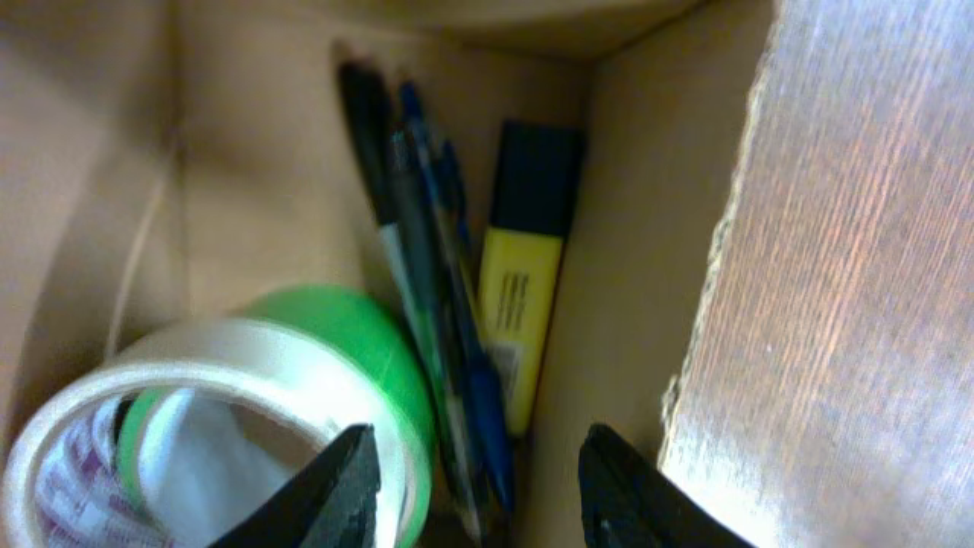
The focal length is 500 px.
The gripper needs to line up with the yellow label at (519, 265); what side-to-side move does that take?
1.1 centimetres right
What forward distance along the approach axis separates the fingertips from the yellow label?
8.2 centimetres
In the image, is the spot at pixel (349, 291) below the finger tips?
no
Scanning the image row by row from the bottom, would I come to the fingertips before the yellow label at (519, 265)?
yes
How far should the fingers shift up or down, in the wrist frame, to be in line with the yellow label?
0.1 centimetres up
